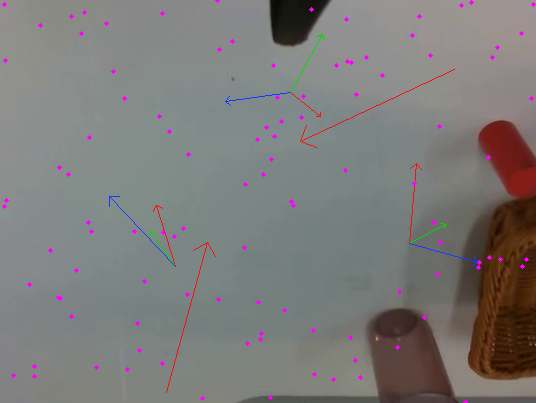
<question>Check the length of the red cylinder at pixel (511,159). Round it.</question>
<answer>6 centimeters</answer>
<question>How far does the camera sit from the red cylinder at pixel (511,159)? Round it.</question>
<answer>43 centimeters</answer>
